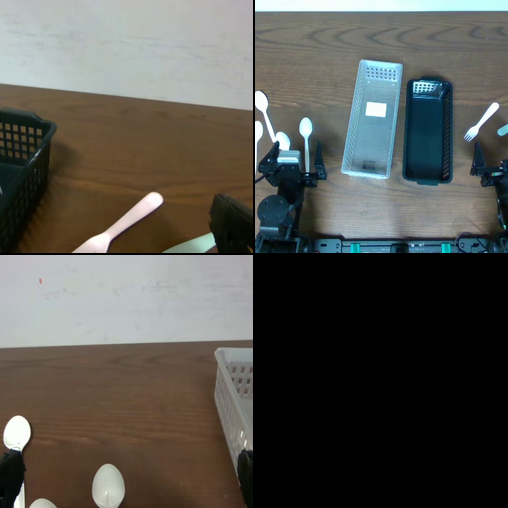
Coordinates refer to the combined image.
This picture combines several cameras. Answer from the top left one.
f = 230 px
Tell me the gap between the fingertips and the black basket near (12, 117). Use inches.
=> 9.9
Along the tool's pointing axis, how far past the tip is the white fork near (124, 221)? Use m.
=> 0.135
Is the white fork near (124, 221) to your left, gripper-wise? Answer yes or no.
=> No
